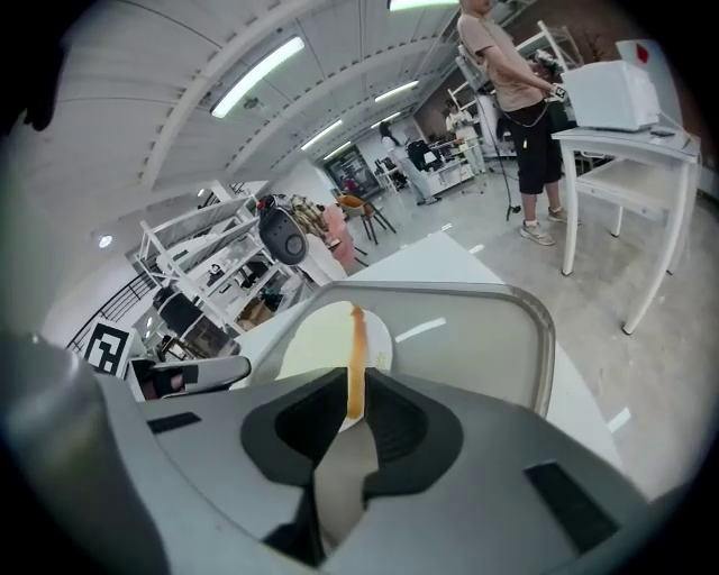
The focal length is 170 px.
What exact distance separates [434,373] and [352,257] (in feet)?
6.295

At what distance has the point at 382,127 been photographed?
7.343ft

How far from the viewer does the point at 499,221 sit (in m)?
1.371

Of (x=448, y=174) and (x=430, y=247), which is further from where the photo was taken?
(x=448, y=174)

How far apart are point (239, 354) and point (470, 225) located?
214.4 cm

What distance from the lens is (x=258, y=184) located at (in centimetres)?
446.9

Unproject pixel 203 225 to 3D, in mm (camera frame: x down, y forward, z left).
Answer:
(-897, 1995, 2346)

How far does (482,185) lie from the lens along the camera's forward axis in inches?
84.90

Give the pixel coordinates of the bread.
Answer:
(319, 336)

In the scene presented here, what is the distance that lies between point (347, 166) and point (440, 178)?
3683mm

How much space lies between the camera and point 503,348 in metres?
0.101

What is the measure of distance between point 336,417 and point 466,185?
11.722 ft

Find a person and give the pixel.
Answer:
(511,80)

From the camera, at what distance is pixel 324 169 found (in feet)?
16.536

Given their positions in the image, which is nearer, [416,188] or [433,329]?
[433,329]

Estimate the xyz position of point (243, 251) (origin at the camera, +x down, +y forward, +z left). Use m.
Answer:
(-0.485, 2.215, 1.686)

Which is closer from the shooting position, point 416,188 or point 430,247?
point 430,247

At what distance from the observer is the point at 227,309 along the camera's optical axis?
161.0 cm

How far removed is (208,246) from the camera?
64.16 inches
